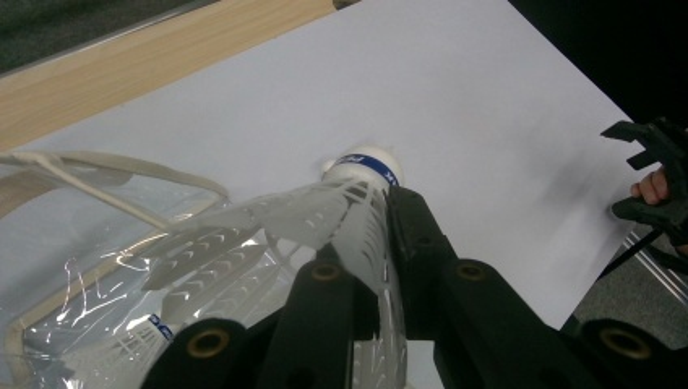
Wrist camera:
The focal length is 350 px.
- greater camera distance (pixel (362,26), pixel (51,47)): pixel (51,47)
- lens-to-pixel (244,153) distance: 39.2cm
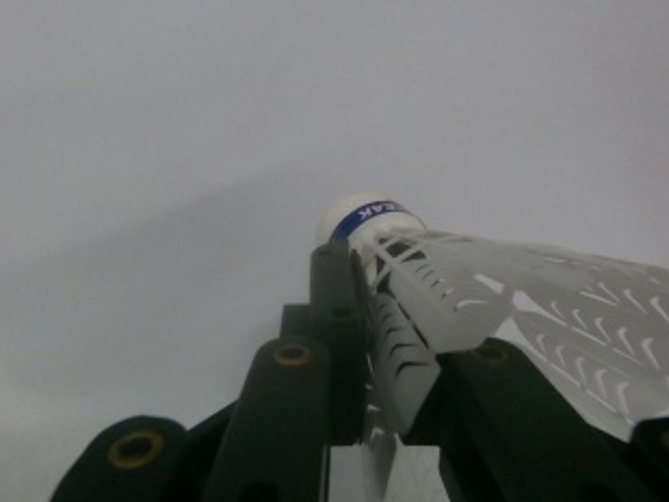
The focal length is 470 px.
- greater camera distance (pixel (128,388), pixel (113,178)): pixel (113,178)
- lens-to-pixel (297,14) distance: 22.7cm
